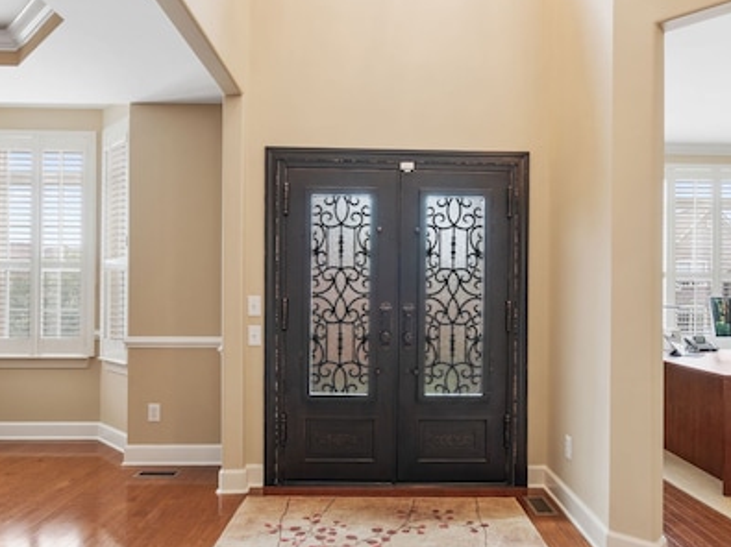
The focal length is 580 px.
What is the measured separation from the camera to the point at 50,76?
4039mm

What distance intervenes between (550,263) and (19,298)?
4.41 meters

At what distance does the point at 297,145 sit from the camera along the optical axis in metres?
3.96

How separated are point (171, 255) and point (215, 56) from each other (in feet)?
5.64

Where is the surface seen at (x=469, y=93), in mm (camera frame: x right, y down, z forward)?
(708, -1216, 3975)

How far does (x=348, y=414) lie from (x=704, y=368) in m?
2.59

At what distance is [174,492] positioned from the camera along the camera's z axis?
3815 mm

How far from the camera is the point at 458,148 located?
3.96 metres

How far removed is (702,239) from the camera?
625 centimetres

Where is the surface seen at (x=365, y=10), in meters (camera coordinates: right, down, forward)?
(0.01, -1.76, 3.99)

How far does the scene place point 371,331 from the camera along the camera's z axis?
3.92m

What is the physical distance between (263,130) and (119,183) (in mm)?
1616

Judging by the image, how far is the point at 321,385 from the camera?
12.9ft

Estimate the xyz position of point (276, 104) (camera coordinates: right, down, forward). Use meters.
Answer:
(-0.58, -1.12, 3.98)

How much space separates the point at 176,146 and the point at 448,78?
82.0 inches

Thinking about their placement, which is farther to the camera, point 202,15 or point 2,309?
point 2,309

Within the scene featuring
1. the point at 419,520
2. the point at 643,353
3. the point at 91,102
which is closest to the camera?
the point at 643,353

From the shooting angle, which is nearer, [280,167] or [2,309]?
[280,167]

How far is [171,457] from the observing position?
440 cm

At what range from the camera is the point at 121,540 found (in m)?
3.09

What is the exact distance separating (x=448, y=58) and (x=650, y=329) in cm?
227

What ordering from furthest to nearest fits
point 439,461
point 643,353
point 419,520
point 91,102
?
1. point 91,102
2. point 439,461
3. point 419,520
4. point 643,353

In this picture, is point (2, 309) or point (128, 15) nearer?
point (128, 15)
